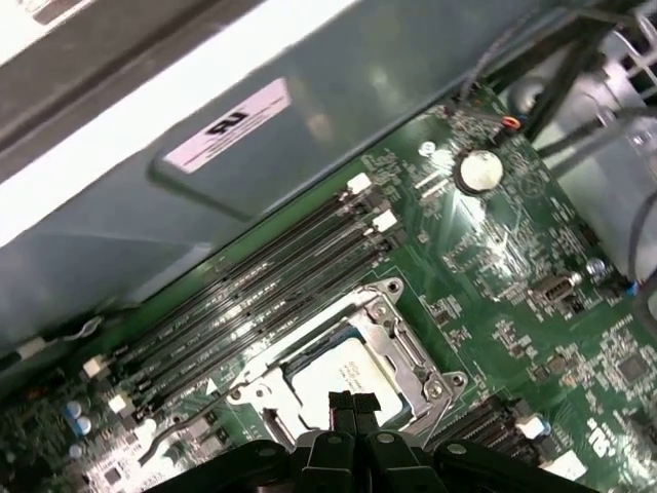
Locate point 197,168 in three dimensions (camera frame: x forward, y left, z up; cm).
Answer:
(10.1, 3.2, 2.1)

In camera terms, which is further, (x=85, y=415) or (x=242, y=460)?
(x=85, y=415)

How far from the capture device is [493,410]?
193 millimetres

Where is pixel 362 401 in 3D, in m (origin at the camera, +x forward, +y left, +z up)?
(0.148, -0.013, -0.055)

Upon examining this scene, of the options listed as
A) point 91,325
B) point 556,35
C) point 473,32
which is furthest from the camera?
point 556,35

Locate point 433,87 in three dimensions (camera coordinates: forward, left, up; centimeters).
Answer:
(18.1, -4.7, 7.4)

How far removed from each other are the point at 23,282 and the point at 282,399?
0.406 feet

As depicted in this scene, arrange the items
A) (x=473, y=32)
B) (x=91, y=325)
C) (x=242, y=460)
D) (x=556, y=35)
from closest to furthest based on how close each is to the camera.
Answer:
(x=242, y=460), (x=473, y=32), (x=91, y=325), (x=556, y=35)

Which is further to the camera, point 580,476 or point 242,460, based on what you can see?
point 580,476

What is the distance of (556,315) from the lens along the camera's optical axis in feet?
0.651

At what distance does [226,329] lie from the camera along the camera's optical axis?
0.653ft

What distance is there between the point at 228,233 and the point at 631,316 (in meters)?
0.200

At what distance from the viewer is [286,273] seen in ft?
0.651

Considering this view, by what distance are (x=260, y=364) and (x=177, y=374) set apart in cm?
4.2

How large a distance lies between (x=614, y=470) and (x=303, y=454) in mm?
181

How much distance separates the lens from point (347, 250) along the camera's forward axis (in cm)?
19.7

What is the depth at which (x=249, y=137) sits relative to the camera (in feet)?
0.337

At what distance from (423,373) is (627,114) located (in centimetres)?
17.1

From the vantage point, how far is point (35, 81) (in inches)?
2.00

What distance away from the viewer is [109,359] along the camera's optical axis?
0.616 ft

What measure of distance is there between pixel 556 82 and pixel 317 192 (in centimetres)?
13.7

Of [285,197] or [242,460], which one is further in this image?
[285,197]

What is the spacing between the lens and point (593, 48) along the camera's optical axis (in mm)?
205
